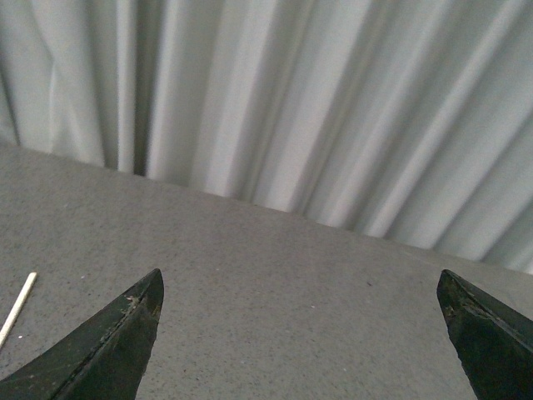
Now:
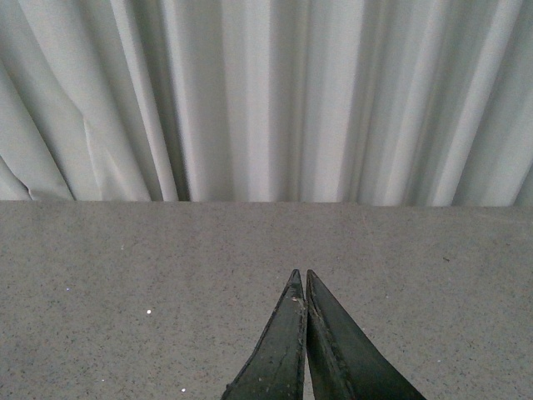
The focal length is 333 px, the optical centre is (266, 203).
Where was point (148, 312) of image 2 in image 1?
[82, 277]
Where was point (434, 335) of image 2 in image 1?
[345, 347]
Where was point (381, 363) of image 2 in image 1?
on the gripper
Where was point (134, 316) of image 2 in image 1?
[66, 278]
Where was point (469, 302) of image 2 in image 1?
[380, 324]
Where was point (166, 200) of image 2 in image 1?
[120, 170]
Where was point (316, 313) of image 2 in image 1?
on the gripper
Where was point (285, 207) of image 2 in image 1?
[237, 205]
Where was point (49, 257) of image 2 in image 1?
out of view
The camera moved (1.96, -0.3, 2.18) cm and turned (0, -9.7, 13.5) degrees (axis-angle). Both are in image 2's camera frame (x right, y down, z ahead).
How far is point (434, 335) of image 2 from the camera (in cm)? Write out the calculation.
In image 1: (345, 347)
Lens distortion: small
With the camera's turn undone = (345, 347) rotated by (0, 9.7, -13.5) degrees = (442, 326)
Parallax in y = 326 - 335 = -9 px, too small to triangulate
Depth by eye ≈ 39.2 cm
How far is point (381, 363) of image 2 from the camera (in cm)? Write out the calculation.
In image 1: it moves with the camera, so can't triangulate
Depth by eye ≈ 6.4 cm
